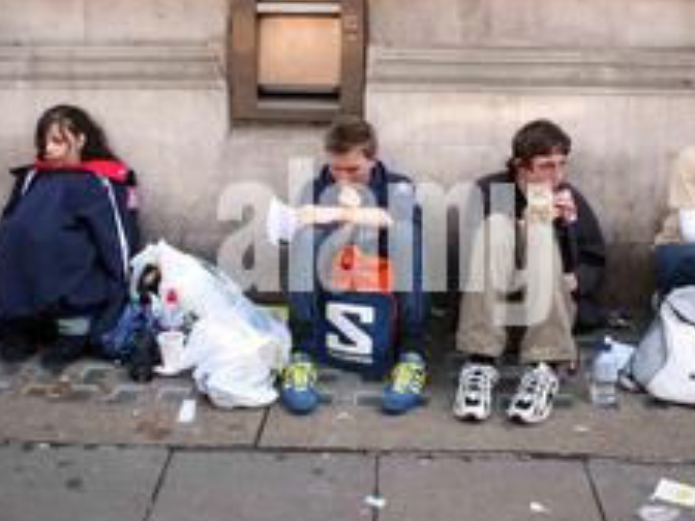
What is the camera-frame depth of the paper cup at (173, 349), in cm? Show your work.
Edge pixels: (171, 329), (171, 375)
Actual size across the view ≈ 21.9 cm
Apparent size = 375 - 329 = 46 px
Focal length ≈ 1060 px
Depth = focal length * actual size / apparent size = 1060 * 21.9 / 46 = 504.7 cm
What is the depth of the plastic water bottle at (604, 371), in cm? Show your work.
Edge pixels: (607, 336), (602, 406)
Actual size across the view ≈ 32.8 cm
Apparent size = sqrt((607 - 602)^2 + (406 - 336)^2) = 70 px
Depth = focal length * actual size / apparent size = 1060 * 32.8 / 70 = 496.7 cm
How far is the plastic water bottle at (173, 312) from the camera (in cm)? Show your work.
Edge pixels: (175, 289), (174, 330)
Actual size across the view ≈ 20.2 cm
Apparent size = sqrt((175 - 174)^2 + (330 - 289)^2) = 41 px
Depth = focal length * actual size / apparent size = 1060 * 20.2 / 41 = 522.2 cm
